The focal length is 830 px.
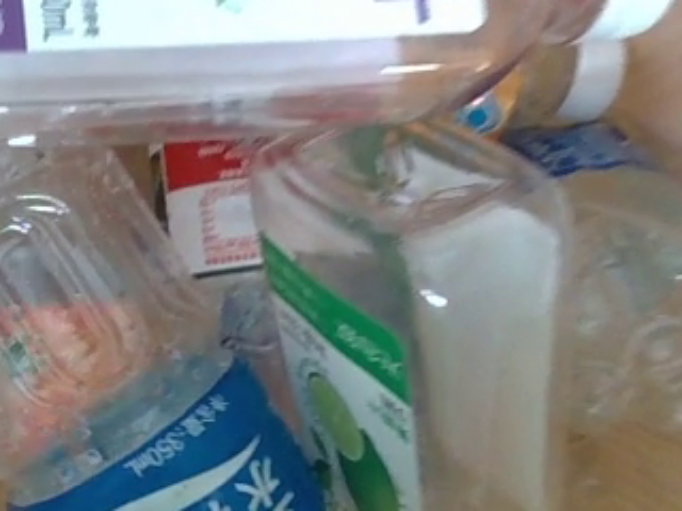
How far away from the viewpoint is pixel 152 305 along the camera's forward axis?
0.18m

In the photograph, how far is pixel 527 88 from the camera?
0.696 feet

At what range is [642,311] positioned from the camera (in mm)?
175

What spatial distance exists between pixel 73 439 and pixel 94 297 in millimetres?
29

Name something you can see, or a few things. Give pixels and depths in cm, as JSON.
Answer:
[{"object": "green-and-white label", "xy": [365, 435], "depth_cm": 17.6}, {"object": "blue label", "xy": [141, 471], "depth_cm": 16.0}]

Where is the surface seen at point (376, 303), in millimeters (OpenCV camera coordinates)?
(7, 9, 155)

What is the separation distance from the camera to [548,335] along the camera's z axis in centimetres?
16.2

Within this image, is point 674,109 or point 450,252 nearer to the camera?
point 450,252

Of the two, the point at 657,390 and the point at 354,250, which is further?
the point at 657,390

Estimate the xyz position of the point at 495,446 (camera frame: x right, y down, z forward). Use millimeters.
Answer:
(32, 39, 172)

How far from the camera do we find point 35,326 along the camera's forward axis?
0.17 metres

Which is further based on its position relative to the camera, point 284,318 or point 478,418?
point 284,318

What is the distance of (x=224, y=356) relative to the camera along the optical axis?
0.18 metres

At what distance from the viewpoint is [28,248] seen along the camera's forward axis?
0.17 meters

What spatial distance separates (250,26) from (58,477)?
94 millimetres

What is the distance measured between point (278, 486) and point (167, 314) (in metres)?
0.04

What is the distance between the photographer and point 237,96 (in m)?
0.14

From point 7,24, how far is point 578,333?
122 mm
